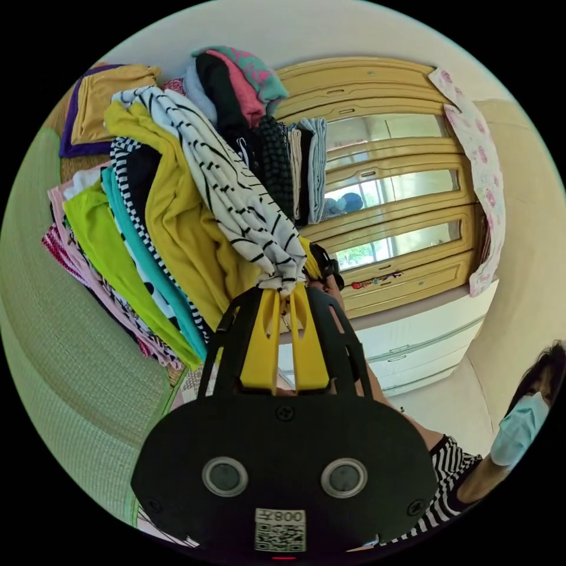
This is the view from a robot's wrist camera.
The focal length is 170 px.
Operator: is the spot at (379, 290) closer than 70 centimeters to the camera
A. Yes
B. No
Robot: B
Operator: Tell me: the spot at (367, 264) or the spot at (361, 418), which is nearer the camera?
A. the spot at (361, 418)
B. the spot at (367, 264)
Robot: A
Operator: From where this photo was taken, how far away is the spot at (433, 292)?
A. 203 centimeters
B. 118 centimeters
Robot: B
